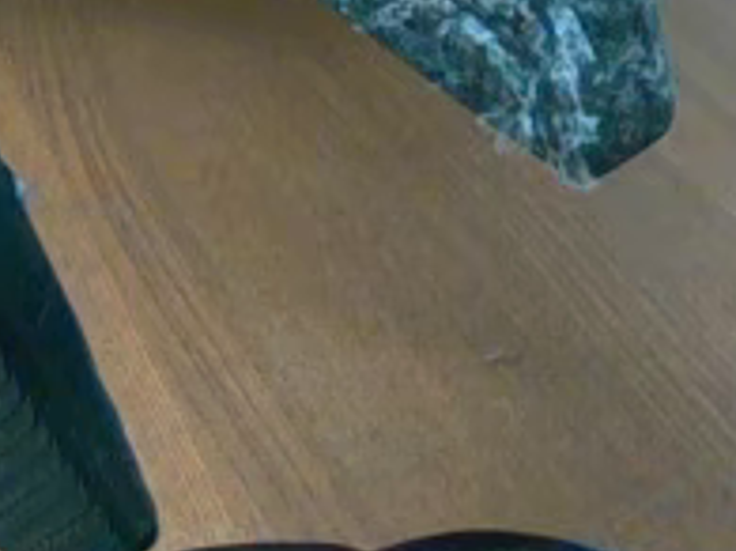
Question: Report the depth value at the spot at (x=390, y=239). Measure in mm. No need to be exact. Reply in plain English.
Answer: Estimated at 588 mm.

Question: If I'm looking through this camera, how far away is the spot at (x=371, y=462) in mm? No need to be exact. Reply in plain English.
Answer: It's about 484 mm away.

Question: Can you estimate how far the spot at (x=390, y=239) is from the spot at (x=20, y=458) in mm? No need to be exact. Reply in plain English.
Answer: The distance is about 505 mm.

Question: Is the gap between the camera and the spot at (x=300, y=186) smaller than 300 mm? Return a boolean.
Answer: False

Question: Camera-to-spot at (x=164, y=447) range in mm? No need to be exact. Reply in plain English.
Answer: I'd estimate 479 mm.

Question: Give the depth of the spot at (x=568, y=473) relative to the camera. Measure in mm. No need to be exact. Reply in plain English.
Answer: 488 mm.

